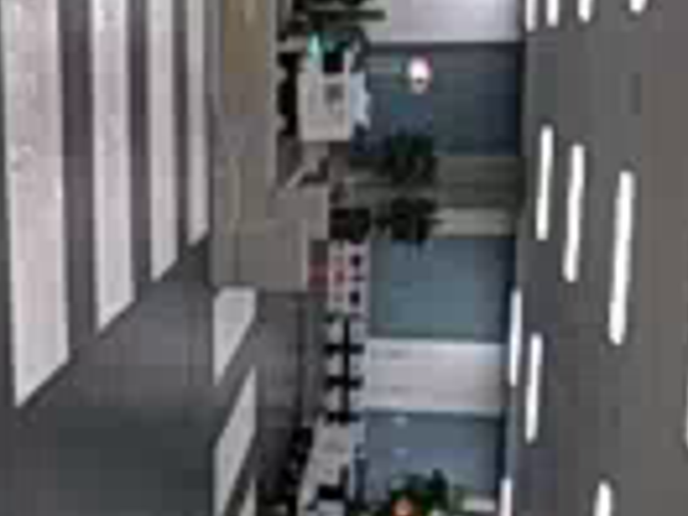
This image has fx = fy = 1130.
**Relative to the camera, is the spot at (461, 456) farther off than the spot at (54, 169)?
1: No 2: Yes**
2: Yes

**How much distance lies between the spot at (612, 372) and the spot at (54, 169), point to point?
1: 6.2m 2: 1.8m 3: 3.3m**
1: 6.2m

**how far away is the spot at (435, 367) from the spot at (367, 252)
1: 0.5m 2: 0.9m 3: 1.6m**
3: 1.6m

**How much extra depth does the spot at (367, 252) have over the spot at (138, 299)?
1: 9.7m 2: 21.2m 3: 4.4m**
1: 9.7m

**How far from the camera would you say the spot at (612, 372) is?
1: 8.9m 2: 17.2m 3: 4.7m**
1: 8.9m

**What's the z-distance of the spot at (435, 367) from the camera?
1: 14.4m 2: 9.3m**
1: 14.4m

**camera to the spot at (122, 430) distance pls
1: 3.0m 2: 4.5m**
2: 4.5m

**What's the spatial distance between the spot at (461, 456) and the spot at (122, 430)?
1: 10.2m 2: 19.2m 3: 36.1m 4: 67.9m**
1: 10.2m

